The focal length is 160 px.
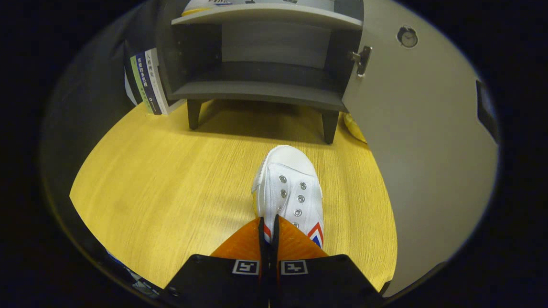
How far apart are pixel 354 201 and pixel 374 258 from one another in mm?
135

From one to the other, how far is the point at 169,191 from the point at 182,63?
0.958ft

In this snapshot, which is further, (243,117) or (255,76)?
(243,117)

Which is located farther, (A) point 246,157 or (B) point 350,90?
(A) point 246,157

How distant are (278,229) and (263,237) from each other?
0.055 ft

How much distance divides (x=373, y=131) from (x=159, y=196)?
0.355 meters

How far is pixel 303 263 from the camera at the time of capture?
0.205ft

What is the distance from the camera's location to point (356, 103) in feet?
0.658

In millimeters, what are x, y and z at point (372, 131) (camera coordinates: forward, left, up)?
(166, -122, 33)

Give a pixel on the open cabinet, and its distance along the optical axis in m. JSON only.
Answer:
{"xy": [268, 91], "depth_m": 0.251}

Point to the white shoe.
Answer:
(291,189)

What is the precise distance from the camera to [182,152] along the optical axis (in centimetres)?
29.1

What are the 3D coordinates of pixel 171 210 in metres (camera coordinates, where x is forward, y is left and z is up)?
(0.205, 0.172, -0.107)

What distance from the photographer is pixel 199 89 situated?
251 mm

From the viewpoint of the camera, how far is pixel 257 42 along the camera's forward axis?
1.229 feet

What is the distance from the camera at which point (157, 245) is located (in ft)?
0.507

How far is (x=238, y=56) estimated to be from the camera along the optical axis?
41.5 cm

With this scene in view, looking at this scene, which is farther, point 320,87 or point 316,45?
point 316,45

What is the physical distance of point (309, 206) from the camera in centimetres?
15.8
